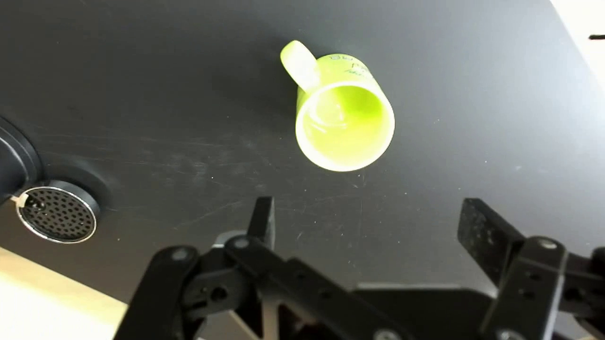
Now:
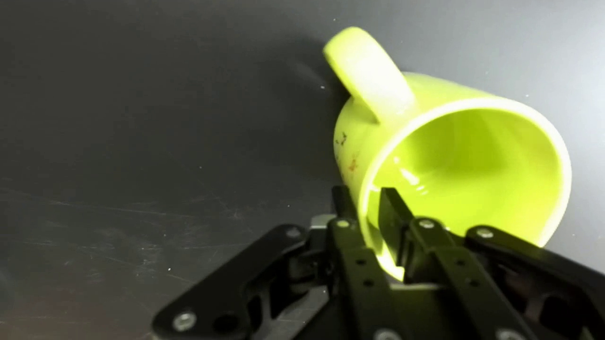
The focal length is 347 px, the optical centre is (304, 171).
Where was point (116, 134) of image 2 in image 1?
[179, 99]
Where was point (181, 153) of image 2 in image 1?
[216, 109]
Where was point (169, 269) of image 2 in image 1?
[212, 177]
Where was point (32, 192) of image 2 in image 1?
[133, 133]
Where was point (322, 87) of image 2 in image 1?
hidden
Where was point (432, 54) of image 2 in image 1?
[356, 48]
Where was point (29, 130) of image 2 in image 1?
[131, 98]
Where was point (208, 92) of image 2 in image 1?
[230, 74]
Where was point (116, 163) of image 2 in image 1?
[179, 115]
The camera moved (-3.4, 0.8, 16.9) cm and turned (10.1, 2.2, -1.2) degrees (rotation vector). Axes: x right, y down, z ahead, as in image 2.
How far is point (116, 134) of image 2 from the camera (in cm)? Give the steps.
Same point in image 1: (179, 99)
Lens distortion: small
With the camera's turn undone = (179, 99) rotated by (-10.1, -2.2, 1.2) degrees = (167, 158)
Shift in x = 167 - 116 = 51 px
Pixels from centre = 167 - 304 = -137 px
Depth = (focal length · move right - pixels from centre · move ahead) / shift = (347 · (-3.4) - (-137) · 16.9) / 51 = (-1179.8 - (-2315.3)) / 51 = 1135.5 / 51 = 22.3 cm
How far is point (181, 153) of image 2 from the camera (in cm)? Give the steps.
Same point in image 1: (216, 109)
Lens distortion: small
With the camera's turn undone = (216, 109) rotated by (-10.1, -2.2, 1.2) degrees = (204, 169)
Shift in x = 204 - 181 = 23 px
Pixels from centre = 204 - 304 = -100 px
Depth = (focal length · move right - pixels from centre · move ahead) / shift = (347 · (-3.4) - (-100) · 16.9) / 23 = (-1179.8 - (-1690)) / 23 = 510.2 / 23 = 22.2 cm
